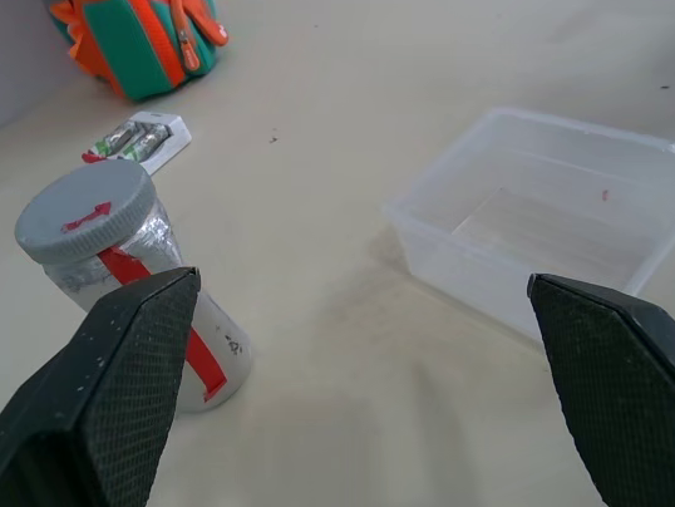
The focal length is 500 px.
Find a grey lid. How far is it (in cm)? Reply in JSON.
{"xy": [70, 198], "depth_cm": 17.2}
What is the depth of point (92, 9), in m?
0.450
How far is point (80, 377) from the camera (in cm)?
6.3
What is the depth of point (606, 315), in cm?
7.6
